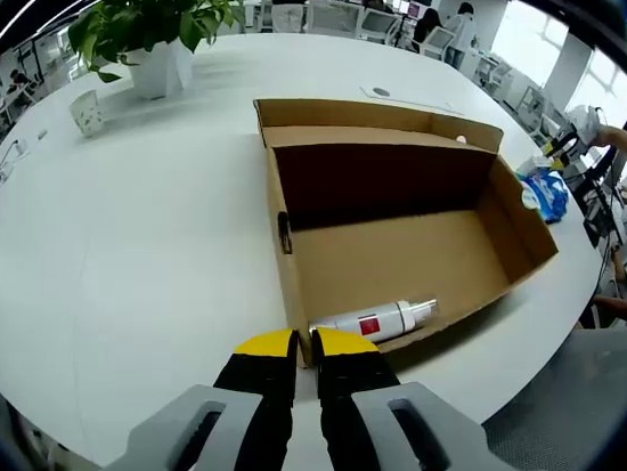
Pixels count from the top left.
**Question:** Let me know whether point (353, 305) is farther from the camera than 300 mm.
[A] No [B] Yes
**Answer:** A

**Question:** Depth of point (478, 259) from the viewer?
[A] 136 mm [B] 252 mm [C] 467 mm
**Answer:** B

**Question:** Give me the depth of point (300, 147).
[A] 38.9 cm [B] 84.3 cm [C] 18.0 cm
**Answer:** C

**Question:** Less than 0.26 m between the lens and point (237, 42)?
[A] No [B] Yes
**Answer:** A

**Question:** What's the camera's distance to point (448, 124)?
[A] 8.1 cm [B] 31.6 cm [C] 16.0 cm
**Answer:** B

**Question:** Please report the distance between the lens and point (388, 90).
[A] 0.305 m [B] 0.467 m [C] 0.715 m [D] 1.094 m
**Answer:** B

